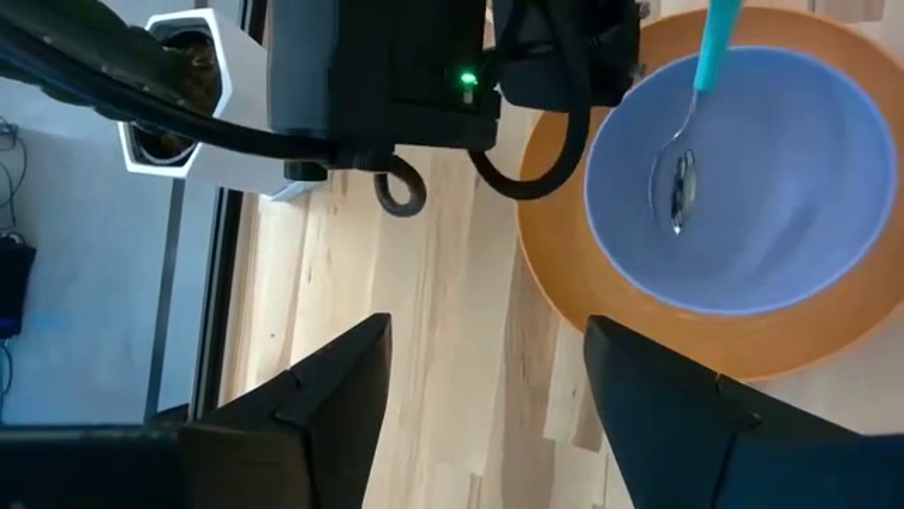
How far left or right should I steer the arm to line up with the small lilac bowl at 763,184 in centimetres? Digits only. Use signs: + is left.

-19.4

remaining gripper advance to the small lilac bowl at 763,184 in centimetres? Digits only.

20.4

